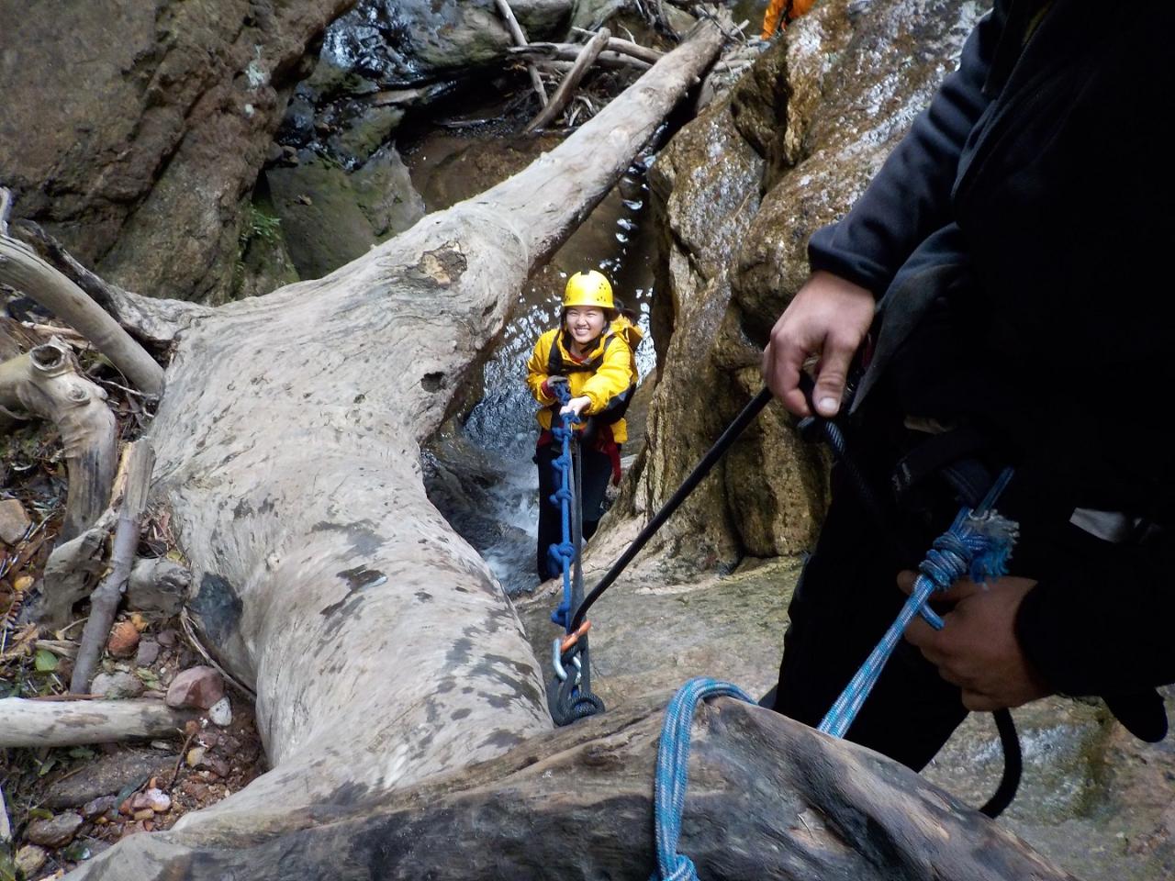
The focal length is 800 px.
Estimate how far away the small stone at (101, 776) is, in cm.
228.5
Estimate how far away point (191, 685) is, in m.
2.46
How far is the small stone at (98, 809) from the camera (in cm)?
220.9
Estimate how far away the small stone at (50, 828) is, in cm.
213.1
